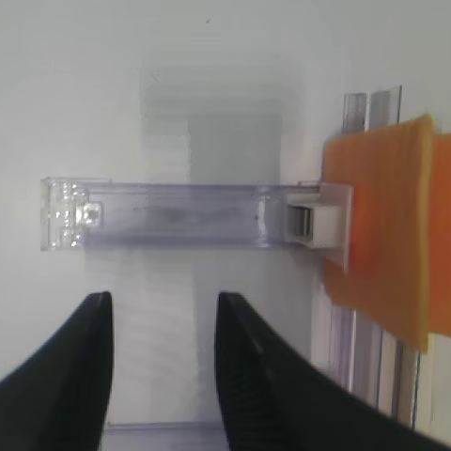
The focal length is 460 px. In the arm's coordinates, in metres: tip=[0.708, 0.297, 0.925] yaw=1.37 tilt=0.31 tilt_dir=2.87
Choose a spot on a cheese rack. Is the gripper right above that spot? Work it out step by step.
Cheese rack: at (170, 213)
Spot straight below the gripper: (155, 240)
Error right in the picture ≈ 0.009 m
Error up in the picture ≈ 0.015 m
Picture right, in the arm's axes = (cos(yaw), sin(yaw)) = (cos(1.37), sin(1.37)) = (0.199, 0.980)
Picture up, in the arm's axes = (-sin(yaw), cos(yaw)) = (-0.980, 0.199)
Move = error right · picture right + error up · picture up = 0.009 · (0.199, 0.980) + 0.015 · (-0.980, 0.199) = (-0.013, 0.012) m
Goal = tip + move = (0.708, 0.297) + (-0.013, 0.012) = (0.695, 0.309) m
Distance to move = √((-0.013)² + 0.012²) = 0.018 m
Lined up (within 0.02 m)? 0.018 < 0.02, so yes
